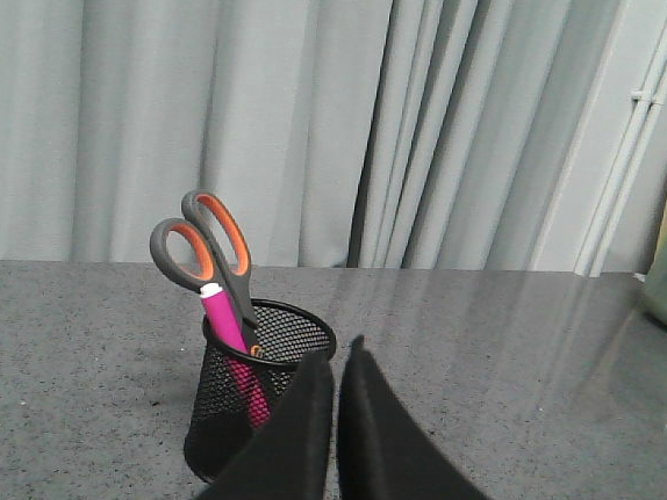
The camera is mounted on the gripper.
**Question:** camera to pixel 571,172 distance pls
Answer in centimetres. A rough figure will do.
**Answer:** 101 centimetres

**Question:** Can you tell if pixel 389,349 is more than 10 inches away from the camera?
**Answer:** Yes

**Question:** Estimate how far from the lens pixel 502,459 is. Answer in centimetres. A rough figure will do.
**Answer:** 46 centimetres

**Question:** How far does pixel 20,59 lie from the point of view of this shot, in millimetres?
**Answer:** 525 millimetres

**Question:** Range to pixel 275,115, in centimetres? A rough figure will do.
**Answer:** 68 centimetres

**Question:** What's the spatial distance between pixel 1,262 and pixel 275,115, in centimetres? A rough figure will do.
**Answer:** 33 centimetres

